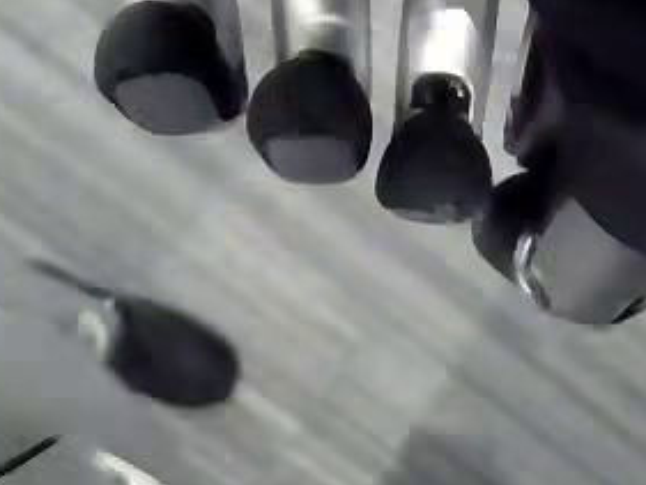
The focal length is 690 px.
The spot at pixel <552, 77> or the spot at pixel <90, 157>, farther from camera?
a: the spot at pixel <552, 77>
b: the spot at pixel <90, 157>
b

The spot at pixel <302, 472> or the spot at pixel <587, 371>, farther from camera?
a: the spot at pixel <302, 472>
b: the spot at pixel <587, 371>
b

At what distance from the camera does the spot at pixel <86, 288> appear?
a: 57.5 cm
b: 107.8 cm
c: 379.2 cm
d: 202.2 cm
a

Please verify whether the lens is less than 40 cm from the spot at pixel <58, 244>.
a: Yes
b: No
b

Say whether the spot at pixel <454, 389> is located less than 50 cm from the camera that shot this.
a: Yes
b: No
b

